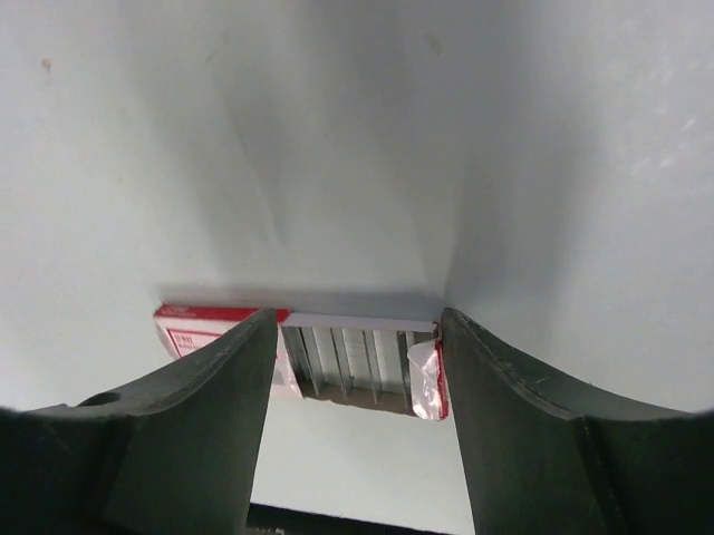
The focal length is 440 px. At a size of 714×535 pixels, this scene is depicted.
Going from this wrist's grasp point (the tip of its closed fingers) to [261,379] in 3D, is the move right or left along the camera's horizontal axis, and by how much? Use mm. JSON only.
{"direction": "left", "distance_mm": 28}

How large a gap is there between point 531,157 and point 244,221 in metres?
0.10

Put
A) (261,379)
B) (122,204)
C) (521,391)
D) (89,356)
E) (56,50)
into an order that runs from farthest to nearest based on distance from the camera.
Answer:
(89,356), (122,204), (56,50), (261,379), (521,391)

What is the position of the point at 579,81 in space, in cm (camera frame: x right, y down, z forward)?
(5.2, -4.5, 10.4)

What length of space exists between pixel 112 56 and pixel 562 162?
0.15 m

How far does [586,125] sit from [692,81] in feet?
0.07

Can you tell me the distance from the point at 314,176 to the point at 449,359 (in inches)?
2.87

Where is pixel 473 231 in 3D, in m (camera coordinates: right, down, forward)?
(0.033, -0.012, 0.131)

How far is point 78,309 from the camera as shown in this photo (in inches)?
9.03

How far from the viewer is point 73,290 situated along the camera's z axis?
8.77 inches

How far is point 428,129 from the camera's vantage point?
0.12m

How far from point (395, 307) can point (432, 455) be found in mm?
76

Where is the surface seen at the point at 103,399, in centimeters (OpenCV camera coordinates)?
(-4.6, 2.3, 7.7)

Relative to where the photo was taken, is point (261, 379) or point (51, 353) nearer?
point (261, 379)

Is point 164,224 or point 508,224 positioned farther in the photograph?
point 164,224

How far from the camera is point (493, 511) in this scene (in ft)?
0.31

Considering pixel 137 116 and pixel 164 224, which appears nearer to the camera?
pixel 137 116

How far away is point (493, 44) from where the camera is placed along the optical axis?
0.348ft

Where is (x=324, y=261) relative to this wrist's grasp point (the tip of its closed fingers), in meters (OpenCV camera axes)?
(-0.012, -0.020, 0.006)

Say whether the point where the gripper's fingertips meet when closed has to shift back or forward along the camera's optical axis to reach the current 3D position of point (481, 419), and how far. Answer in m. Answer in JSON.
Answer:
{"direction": "back", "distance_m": 0.048}

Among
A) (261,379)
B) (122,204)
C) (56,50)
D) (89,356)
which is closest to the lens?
(261,379)

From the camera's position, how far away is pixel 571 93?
4.15 inches

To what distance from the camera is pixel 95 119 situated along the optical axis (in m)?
0.16

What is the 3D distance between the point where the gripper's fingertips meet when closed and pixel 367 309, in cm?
1.0

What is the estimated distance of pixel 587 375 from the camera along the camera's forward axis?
0.462 ft

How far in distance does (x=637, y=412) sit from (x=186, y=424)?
71 millimetres

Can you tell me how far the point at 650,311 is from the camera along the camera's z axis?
124mm
